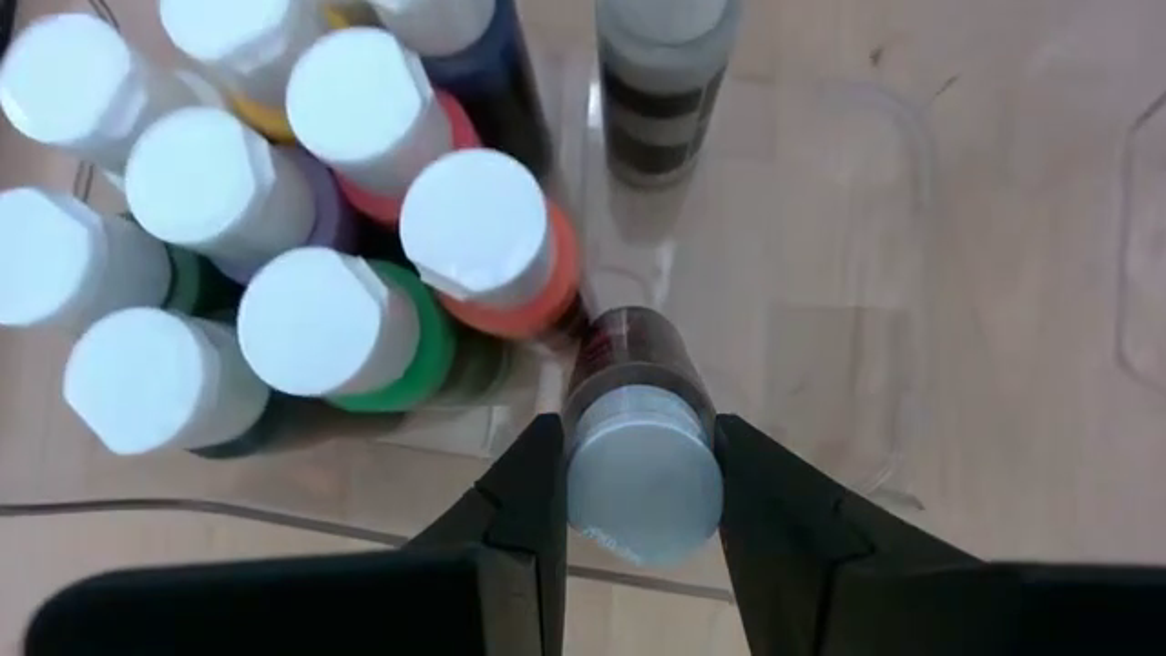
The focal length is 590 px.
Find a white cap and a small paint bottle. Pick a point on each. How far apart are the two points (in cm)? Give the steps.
White cap: pixel (330, 325), depth ≈ 10.4 cm
Small paint bottle: pixel (378, 124), depth ≈ 10.6 cm
Difference across the image ≈ 3.7 cm
Depth difference = 10.6 - 10.4 = 0.2 cm
Total distance = √(difference across the image² + depth difference²) = √(3.7² + 0.2²) = 3.7 cm
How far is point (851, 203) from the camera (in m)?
0.202
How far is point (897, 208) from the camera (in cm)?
20.1
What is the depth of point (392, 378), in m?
0.118
